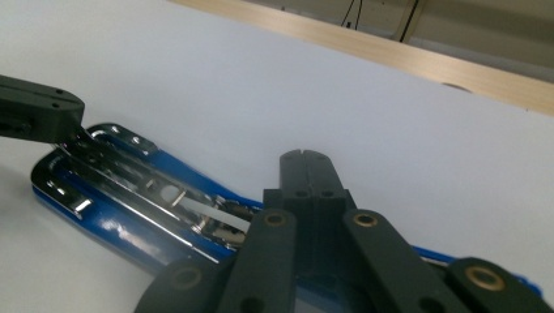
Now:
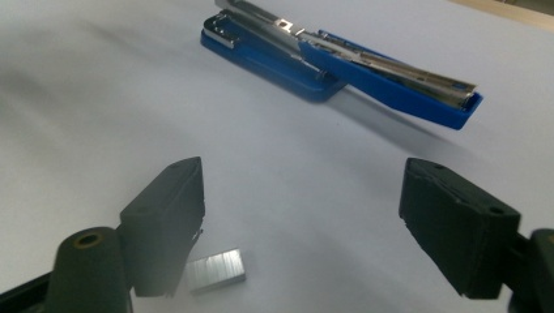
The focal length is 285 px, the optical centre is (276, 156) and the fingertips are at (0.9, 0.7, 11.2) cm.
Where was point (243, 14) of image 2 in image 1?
[90, 163]
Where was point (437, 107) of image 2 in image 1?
out of view
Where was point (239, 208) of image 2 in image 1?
out of view
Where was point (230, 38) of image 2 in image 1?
[74, 203]
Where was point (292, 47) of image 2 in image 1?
[173, 221]
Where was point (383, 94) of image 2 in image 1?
out of view
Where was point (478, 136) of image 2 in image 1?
out of view
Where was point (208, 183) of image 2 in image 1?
out of view
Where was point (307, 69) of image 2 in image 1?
[201, 257]
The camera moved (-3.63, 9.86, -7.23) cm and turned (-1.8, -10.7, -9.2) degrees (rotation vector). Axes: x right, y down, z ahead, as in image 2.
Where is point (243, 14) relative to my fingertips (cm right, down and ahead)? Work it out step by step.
In image 1: (90, 163)
Lens distortion: small
With the camera's turn undone = (90, 163) rotated by (1.8, 10.7, 9.2) degrees = (160, 131)
Disparity in y = 131 - 14 = 117 px
Pixels from centre = 131 - 156 = -25 px
Depth = (focal length * move down - pixels from centre * move ahead) / disparity = (285 * 9.86 - (-25) * (-7.23)) / 117 = (2810.1 - 180.75) / 117 = 2629.35 / 117 = 22.5 cm
Right of the camera = (x - centre x) * depth / focal length = (243 - 276) * 22.5 / 285 = -2.6 cm
Down from the camera = (y - centre y) * depth / focal length = (14 - 156) * 22.5 / 285 = -11.2 cm
Offset = (right, down, depth) - fingertips = (-2.6, -11.2, 22.5) - (0.9, 0.7, 11.2) = (-3.5, -11.9, 11.3) cm
Between the fingers? no
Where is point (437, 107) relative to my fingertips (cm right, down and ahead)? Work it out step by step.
In image 1: out of view, so can't triangulate
Depth by eye: about 15.3 cm
Right of the camera = (x - centre x) * depth / focal length = (437 - 276) * 15.3 / 285 = 8.6 cm
Down from the camera = (y - centre y) * depth / focal length = (107 - 156) * 15.3 / 285 = -2.6 cm
Offset = (right, down, depth) - fingertips = (8.6, -2.6, 15.3) - (0.9, 0.7, 11.2) = (7.7, -3.3, 4.1) cm
Between the fingers? no
